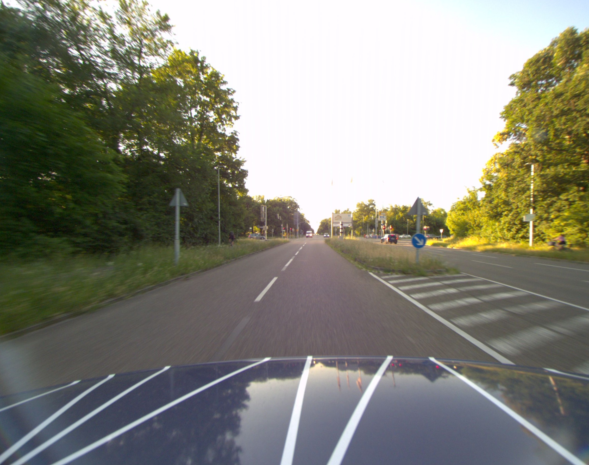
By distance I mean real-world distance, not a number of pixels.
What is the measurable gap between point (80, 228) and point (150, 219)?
3.52 meters

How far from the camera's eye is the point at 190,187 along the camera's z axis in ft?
69.3

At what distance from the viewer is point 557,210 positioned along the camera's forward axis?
2037cm

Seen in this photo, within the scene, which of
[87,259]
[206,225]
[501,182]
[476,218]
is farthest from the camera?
[476,218]

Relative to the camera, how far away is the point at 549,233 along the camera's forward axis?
21.3 metres

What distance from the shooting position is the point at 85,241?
459 inches

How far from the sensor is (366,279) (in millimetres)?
8418

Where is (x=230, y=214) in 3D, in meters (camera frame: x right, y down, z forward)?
(-8.66, -2.38, 33.56)

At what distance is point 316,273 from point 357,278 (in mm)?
1952

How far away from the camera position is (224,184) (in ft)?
95.7

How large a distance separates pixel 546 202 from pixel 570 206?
5.89 ft

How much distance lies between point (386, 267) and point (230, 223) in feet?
79.3

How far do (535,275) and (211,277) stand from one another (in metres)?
13.1

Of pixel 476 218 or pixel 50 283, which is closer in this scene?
pixel 50 283

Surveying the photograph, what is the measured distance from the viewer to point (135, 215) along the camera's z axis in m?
13.7

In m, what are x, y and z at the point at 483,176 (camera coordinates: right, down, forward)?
(27.19, -8.10, 32.43)

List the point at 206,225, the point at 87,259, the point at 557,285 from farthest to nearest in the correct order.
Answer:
the point at 206,225, the point at 87,259, the point at 557,285

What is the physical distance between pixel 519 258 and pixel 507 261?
3854mm

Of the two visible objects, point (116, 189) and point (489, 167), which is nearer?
point (116, 189)

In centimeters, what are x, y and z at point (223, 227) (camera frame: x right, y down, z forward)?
(-813, -55, 2826)

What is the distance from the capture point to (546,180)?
2073 cm

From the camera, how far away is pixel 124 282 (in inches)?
277

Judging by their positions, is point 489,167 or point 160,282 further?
point 489,167
